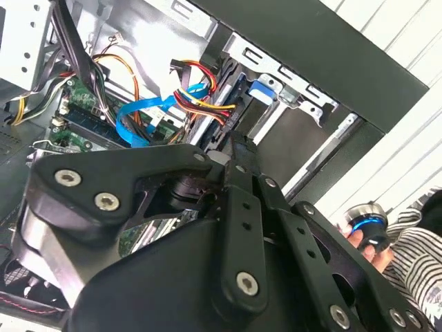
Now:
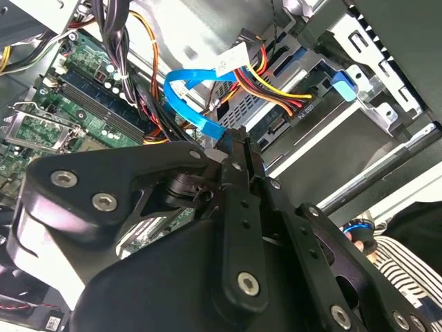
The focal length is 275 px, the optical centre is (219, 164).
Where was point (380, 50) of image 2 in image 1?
[275, 59]
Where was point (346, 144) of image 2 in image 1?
[304, 142]
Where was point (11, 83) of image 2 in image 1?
[32, 126]
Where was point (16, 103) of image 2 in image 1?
[34, 142]
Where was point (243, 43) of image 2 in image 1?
[174, 71]
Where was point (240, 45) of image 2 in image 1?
[172, 73]
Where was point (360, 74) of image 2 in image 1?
[272, 80]
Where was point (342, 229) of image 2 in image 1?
[351, 225]
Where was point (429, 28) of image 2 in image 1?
[306, 35]
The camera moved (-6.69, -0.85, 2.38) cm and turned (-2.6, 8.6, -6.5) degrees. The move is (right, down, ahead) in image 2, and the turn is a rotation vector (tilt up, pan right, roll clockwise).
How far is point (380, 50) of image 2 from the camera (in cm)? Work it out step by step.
Same point in image 1: (275, 59)
Lens distortion: small
With the camera's turn undone = (275, 59) rotated by (2.6, -8.6, 6.5) degrees = (246, 52)
Parallax in x = 246 − 380 = -134 px
Pixels from centre = 246 − 219 = 27 px
Depth = (focal length × move right − pixels from centre × move ahead) ÷ parallax = (275 × (-6.69) − 27 × 2.38) ÷ (-134) = (-1839.75 − 64.26) ÷ (-134) = -1904.01 ÷ (-134) = 14.2 cm
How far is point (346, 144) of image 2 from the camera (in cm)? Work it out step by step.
Same point in image 1: (304, 142)
Lens distortion: small
With the camera's turn undone = (304, 142) rotated by (2.6, -8.6, 6.5) degrees = (263, 138)
Parallax in x = 263 − 346 = -83 px
Pixels from centre = 263 − 219 = 44 px
Depth = (focal length × move right − pixels from centre × move ahead) ÷ parallax = (275 × (-6.69) − 44 × 2.38) ÷ (-83) = (-1839.75 − 104.72) ÷ (-83) = -1944.47 ÷ (-83) = 23.4 cm
